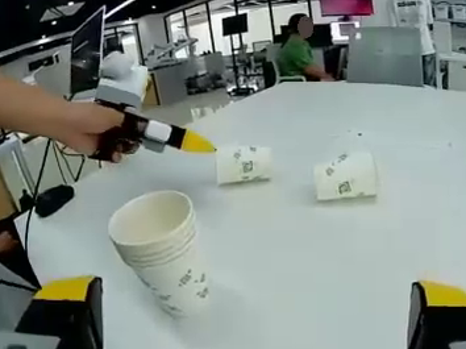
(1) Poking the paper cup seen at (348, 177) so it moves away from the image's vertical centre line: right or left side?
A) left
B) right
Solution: A
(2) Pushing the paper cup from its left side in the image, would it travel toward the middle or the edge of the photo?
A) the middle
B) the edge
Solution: B
